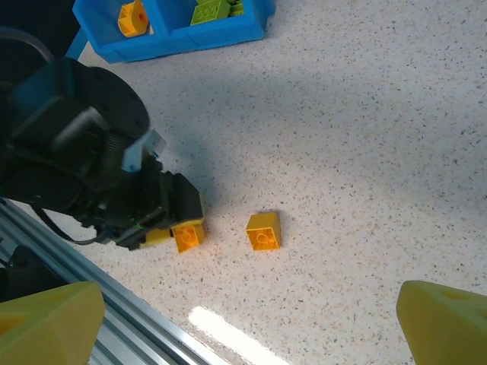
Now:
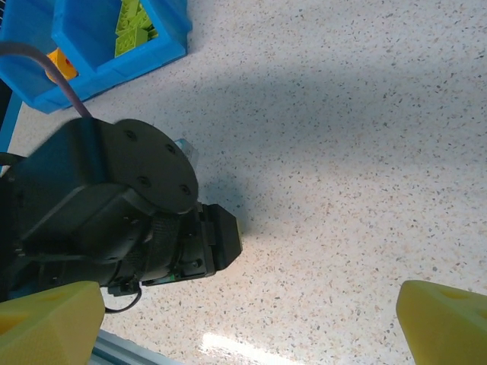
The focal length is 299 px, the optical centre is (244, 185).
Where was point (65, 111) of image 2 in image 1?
[126, 64]
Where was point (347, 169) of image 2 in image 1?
[403, 196]
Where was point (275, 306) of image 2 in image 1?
[296, 308]
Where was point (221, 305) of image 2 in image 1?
[242, 292]
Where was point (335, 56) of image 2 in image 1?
[419, 79]
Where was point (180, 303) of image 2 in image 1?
[202, 280]
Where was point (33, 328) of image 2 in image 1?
on the gripper
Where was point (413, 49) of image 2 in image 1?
out of view
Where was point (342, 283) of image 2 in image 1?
[370, 305]
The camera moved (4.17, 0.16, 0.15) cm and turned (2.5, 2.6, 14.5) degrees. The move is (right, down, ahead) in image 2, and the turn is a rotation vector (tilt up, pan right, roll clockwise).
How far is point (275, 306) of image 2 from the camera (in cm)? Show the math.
Match in image 1: (296, 308)
Lens distortion: small
Without the rotation = (296, 308) rotated by (-2.5, -2.6, -14.5) degrees = (314, 307)
Disparity in x = 314 − 275 = 39 px
Pixels from centre = 314 − 244 = 70 px
Depth = (focal length × move right − pixels from centre × move ahead) ÷ disparity = (299 × 4.17 − 70 × 0.15) ÷ 39 = (1246.83 − 10.5) ÷ 39 = 1236.33 ÷ 39 = 31.7 cm
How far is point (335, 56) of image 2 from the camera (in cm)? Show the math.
Match in image 1: (419, 79)
Lens distortion: small
Without the rotation = (419, 79) rotated by (-2.5, -2.6, -14.5) degrees = (370, 59)
Disparity in x = 370 − 335 = 35 px
Pixels from centre = 370 − 244 = 126 px
Depth = (focal length × move right − pixels from centre × move ahead) ÷ disparity = (299 × 4.17 − 126 × 0.15) ÷ 35 = (1246.83 − 18.9) ÷ 35 = 1227.93 ÷ 35 = 35.1 cm
